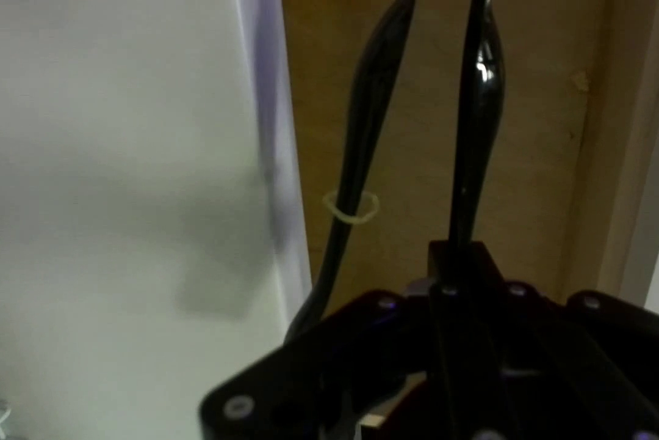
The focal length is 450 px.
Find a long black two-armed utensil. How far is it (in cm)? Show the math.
Pixel: (481, 102)
Edges: (457, 125), (497, 128)
Size in pixels = √((497 − 457)² + (128 − 125)²) = 40 px
Actual size ≈ 1.2 cm
Distance from the camera = focal length × actual size / size in pixels = 450 × 1.2 / 40 = 13.5 cm
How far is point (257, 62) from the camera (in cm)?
17.3
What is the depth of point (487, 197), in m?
0.346
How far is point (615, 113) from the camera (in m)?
0.256
